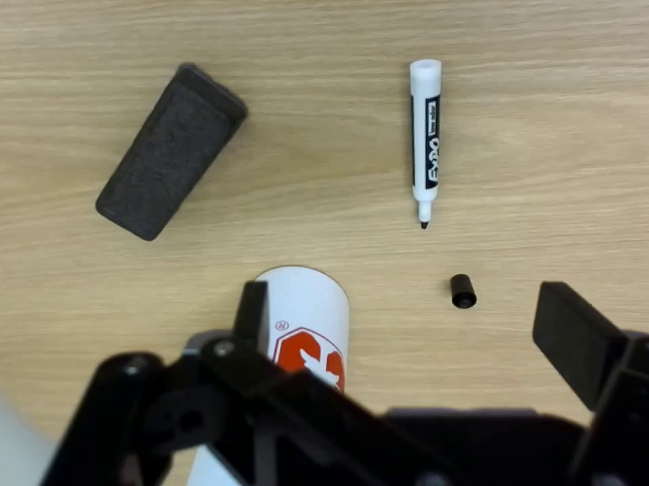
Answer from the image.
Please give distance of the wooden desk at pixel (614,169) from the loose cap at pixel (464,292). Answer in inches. Around 5.1 inches.
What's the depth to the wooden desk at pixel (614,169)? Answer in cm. Roughly 33.6 centimeters.
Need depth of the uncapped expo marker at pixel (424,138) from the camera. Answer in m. 0.315 meters, roughly.
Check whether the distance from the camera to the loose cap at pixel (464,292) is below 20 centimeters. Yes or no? No
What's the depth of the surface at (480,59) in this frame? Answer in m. Around 0.302 meters.
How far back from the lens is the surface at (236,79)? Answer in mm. I'd say 319 millimeters.
